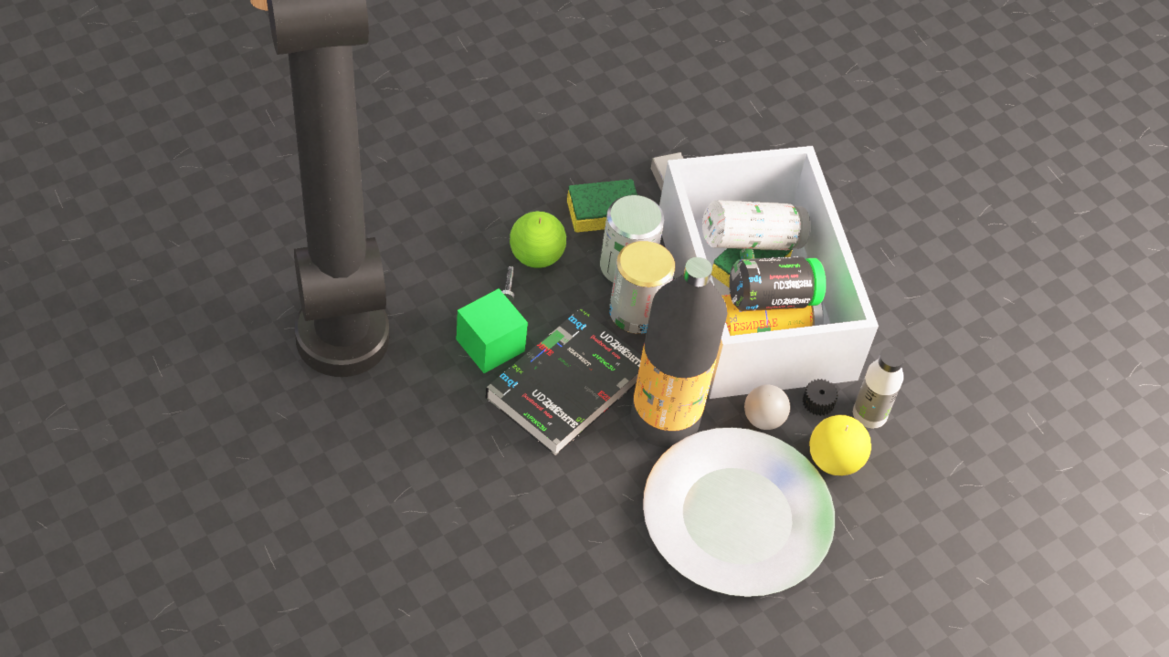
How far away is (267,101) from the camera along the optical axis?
8.116ft

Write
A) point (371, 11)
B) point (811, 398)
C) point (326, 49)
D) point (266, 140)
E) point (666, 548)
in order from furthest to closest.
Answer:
point (371, 11), point (266, 140), point (811, 398), point (666, 548), point (326, 49)

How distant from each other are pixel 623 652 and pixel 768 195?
70.2 centimetres

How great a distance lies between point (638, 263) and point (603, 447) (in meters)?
0.238

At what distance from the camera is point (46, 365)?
218.6cm

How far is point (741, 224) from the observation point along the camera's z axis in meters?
2.274

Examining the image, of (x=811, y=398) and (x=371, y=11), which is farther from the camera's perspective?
(x=371, y=11)

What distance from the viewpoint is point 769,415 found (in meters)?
2.179

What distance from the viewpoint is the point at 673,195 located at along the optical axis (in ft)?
7.557

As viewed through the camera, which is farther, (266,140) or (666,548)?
(266,140)

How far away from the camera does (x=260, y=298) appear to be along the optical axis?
7.458 ft

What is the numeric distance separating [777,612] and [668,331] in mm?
362

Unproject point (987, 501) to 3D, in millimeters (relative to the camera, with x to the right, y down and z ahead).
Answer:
(502, 215, 2186)

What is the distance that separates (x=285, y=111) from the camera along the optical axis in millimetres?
2466

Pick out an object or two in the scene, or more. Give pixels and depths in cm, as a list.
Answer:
- book [566, 381]: 220.6 cm
- jar [755, 225]: 228.2 cm

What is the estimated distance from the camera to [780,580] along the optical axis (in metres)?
2.078

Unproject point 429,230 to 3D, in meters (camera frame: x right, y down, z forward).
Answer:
(-0.208, -0.132, 2.363)

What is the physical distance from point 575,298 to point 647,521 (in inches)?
13.91
